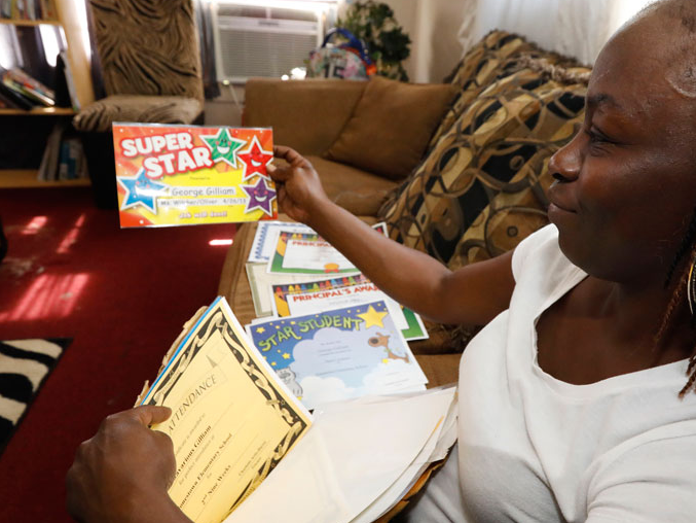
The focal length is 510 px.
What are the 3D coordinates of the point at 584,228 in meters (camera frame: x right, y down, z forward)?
(0.24, -0.03, 0.48)

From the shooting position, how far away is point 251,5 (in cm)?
353

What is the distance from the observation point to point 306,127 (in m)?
2.44

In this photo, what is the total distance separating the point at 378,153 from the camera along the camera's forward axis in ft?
7.12

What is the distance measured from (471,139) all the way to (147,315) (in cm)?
151

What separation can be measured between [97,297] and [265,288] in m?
1.25

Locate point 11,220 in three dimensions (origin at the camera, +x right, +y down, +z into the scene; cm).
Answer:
(-177, -22, 295)

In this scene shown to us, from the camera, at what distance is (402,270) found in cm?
95

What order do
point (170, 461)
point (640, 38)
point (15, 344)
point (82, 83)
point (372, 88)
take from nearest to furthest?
point (640, 38) → point (170, 461) → point (15, 344) → point (372, 88) → point (82, 83)

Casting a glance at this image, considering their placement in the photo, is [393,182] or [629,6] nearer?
[629,6]

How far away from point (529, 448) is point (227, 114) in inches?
145

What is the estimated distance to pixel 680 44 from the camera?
15.5 inches

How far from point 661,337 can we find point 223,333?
508mm

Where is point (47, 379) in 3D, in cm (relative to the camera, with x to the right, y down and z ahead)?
(-98, 39, 182)

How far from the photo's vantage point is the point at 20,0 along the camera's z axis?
2987mm

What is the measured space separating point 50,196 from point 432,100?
8.02 feet

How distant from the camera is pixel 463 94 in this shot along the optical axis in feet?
6.24

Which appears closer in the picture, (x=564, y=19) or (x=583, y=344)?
(x=583, y=344)

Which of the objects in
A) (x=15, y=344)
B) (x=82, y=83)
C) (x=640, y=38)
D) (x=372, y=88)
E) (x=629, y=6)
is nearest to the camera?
(x=640, y=38)

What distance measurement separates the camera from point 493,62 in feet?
5.90

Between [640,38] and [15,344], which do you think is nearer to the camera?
[640,38]

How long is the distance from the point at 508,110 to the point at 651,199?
0.89 meters

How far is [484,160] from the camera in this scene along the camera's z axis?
48.2 inches
